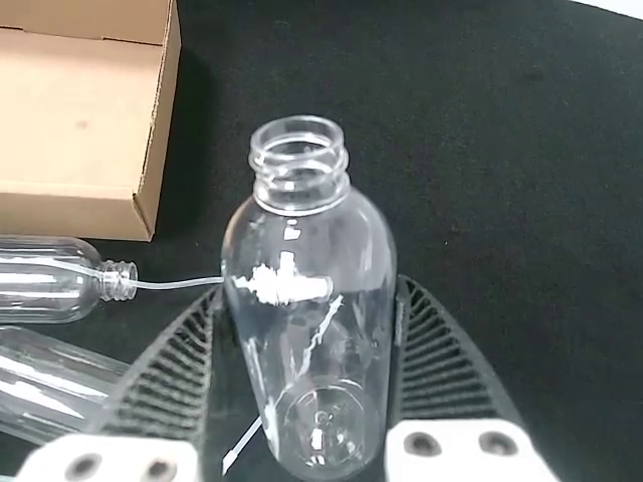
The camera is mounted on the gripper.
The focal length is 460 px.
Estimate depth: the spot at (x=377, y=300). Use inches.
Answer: 4.7 in.
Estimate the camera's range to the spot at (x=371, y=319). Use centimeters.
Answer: 11.9 cm.
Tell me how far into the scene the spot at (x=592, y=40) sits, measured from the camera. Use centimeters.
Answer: 38.4 cm.
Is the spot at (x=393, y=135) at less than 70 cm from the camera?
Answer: Yep.
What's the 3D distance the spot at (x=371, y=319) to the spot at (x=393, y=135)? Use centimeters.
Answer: 22.1 cm.
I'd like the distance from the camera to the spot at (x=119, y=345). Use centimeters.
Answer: 23.6 cm.
